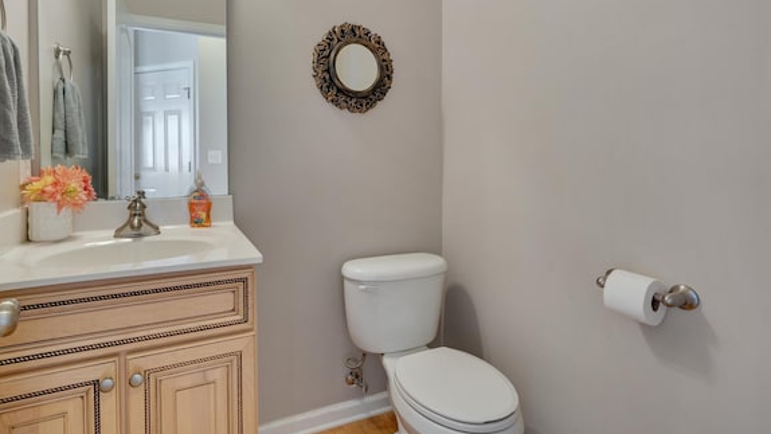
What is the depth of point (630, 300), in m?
1.085
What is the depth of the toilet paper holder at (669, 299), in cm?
104.1
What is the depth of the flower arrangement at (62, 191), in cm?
126.4
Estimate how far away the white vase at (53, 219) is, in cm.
125.7
